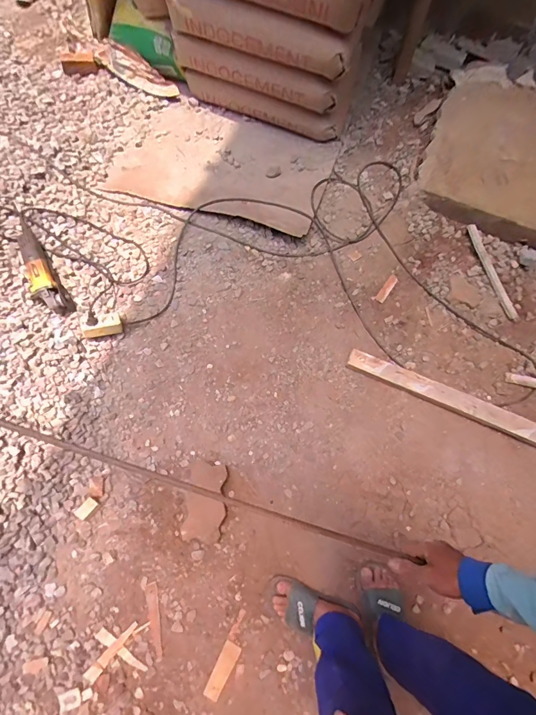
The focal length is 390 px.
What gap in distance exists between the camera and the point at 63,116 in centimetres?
139.3

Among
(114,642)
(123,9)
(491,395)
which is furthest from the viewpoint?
(123,9)

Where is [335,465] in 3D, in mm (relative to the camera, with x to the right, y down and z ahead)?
(198, 316, 1150)

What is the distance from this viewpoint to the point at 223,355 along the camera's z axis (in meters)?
1.242

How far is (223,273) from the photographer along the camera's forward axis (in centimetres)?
131.4

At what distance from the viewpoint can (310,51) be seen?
3.691 ft

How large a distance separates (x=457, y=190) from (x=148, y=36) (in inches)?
45.34

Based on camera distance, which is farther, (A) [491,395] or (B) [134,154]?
(B) [134,154]

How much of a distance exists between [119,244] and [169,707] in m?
1.325

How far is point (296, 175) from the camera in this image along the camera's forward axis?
137.7cm

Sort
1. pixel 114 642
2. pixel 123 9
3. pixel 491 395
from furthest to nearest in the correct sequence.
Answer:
pixel 123 9, pixel 491 395, pixel 114 642

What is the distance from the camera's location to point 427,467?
1.132 meters

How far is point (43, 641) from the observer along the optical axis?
102.5cm

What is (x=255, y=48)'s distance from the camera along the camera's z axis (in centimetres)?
119.1

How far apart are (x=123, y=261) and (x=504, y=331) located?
121.4cm

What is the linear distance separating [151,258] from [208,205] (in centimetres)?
25.7

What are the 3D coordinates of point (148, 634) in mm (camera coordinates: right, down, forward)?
(-318, 733, 1044)

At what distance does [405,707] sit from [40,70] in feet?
7.678

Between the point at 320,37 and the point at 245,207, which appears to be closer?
the point at 320,37

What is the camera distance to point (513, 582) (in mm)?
469

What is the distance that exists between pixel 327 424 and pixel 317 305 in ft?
1.270

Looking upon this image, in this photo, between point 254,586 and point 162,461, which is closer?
point 254,586

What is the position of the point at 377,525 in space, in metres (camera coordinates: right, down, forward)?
(0.310, 0.475, 1.113)
